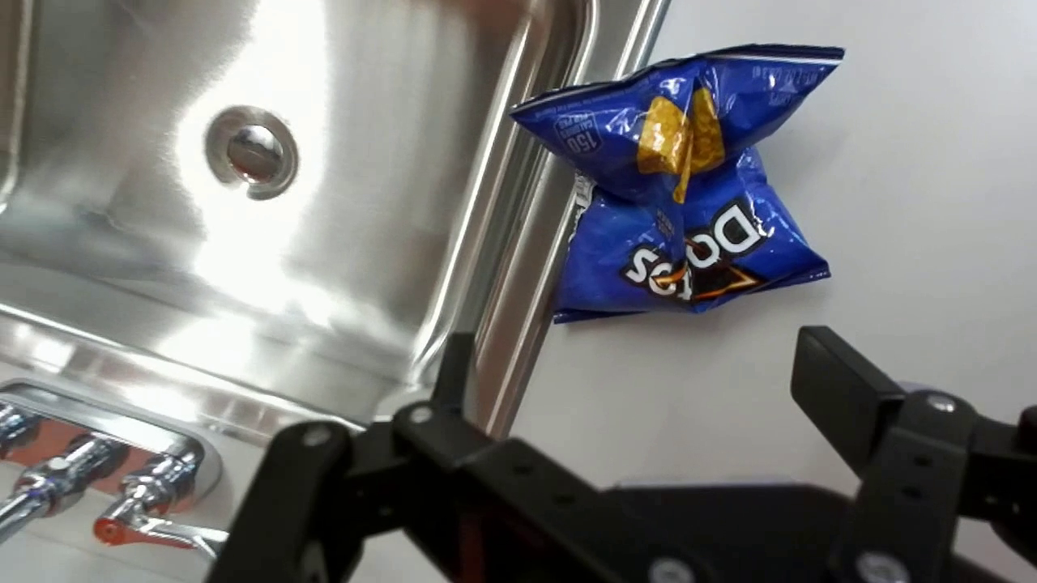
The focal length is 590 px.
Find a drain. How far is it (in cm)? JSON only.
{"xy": [249, 144], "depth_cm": 42.4}
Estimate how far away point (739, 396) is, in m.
0.352
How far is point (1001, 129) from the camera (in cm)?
30.1
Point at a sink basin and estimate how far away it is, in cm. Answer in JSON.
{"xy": [286, 201], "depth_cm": 43.4}
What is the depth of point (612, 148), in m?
0.258
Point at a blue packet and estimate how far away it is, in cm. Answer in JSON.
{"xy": [657, 124], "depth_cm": 25.0}
